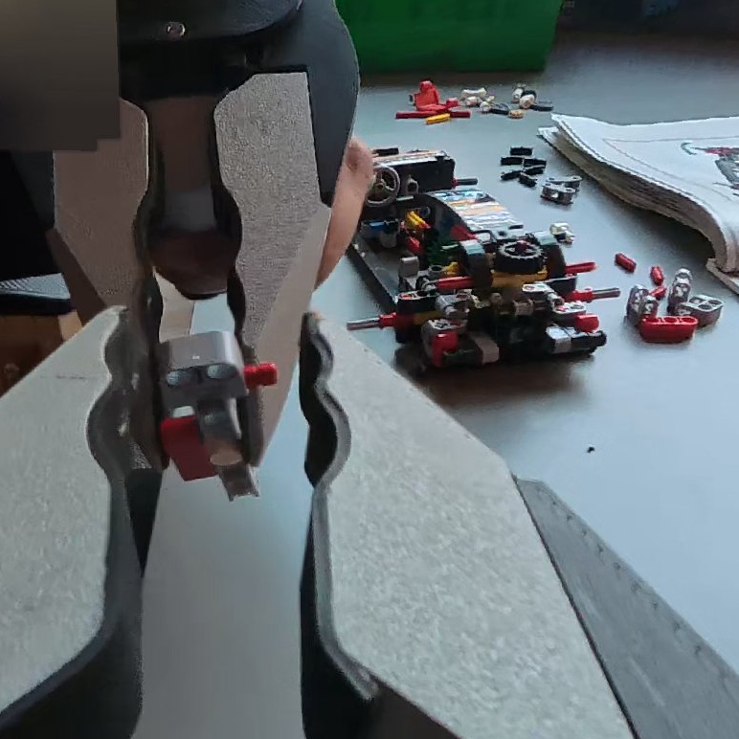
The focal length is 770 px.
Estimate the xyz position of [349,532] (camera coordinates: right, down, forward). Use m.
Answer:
(-0.003, 0.018, 0.087)

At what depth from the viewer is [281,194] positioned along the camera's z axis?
185 millimetres

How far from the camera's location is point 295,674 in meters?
0.227

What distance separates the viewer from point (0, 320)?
4.045 ft

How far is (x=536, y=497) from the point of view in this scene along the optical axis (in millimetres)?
97

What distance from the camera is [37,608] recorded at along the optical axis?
0.231 ft

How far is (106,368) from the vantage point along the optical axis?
4.33 inches

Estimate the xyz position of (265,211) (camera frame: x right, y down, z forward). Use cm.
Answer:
(-2.7, -3.8, 18.3)

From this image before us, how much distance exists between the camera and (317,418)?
0.364 feet

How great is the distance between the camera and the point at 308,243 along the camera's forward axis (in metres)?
0.183

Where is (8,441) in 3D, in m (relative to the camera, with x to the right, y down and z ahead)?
(-0.047, 0.009, 0.092)

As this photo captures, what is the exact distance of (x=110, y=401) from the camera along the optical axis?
0.339ft
